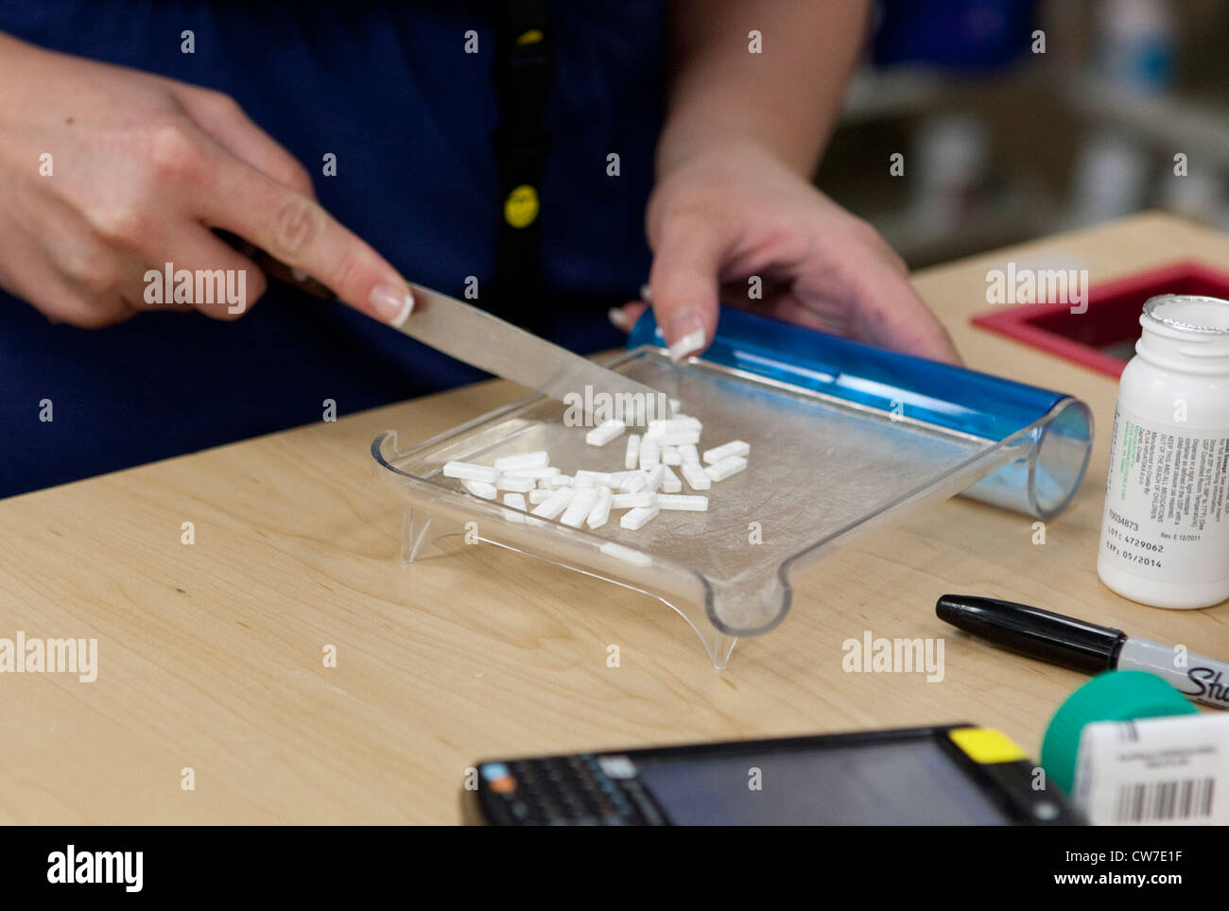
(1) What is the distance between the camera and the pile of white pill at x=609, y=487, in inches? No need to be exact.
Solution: Approximately 23 in
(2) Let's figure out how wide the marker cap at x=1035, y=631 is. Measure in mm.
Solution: Approximately 12 mm
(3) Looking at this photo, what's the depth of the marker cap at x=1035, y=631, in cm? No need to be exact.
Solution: Approximately 54 cm
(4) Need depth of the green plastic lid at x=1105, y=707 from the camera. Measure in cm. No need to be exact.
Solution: Approximately 47 cm
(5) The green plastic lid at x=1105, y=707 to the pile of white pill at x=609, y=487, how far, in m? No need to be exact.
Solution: Approximately 0.16 m
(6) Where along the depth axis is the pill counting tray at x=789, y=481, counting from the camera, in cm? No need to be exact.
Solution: Approximately 59 cm
